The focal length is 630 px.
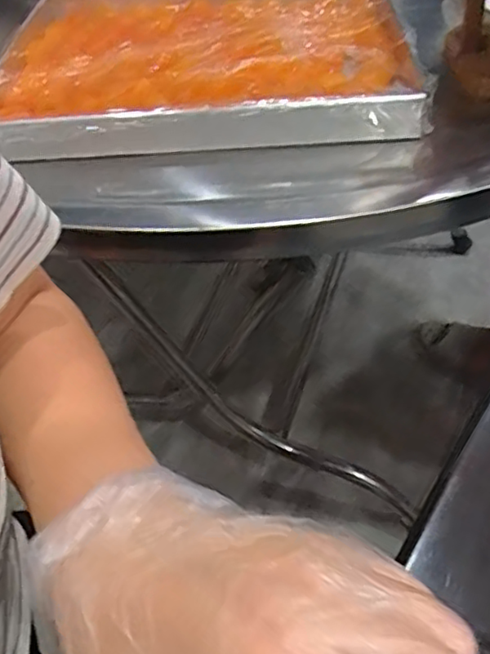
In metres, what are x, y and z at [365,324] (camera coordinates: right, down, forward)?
(0.281, -0.006, 1.465)

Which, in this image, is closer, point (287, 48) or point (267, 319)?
point (287, 48)

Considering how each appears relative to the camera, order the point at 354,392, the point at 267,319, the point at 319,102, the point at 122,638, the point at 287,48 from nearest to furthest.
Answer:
the point at 122,638, the point at 319,102, the point at 287,48, the point at 267,319, the point at 354,392

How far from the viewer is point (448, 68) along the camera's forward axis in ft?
1.903

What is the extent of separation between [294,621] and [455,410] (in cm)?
118.6

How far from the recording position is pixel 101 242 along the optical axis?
18.87 inches

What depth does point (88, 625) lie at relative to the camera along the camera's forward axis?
0.179 m

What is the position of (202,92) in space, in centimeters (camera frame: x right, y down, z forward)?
(-3.5, -19.8, 52.5)

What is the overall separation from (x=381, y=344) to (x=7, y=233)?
1189mm

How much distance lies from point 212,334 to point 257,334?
326 mm

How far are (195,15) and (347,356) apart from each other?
2.935 feet

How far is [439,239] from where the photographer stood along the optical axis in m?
1.612

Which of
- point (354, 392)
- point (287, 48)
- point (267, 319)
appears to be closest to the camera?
point (287, 48)

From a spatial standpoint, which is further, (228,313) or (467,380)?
(228,313)

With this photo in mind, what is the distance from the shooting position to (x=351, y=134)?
50.4 centimetres

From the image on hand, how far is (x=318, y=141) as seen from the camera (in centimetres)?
50.9

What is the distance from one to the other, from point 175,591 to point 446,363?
1222 millimetres

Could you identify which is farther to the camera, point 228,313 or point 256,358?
point 228,313

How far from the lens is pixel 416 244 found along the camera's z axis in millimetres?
1629

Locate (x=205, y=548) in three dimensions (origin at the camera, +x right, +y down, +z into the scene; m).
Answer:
(-0.012, 0.066, 0.190)

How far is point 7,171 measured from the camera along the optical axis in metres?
0.296

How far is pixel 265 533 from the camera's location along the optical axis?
7.69 inches

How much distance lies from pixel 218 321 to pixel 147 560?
1.328m
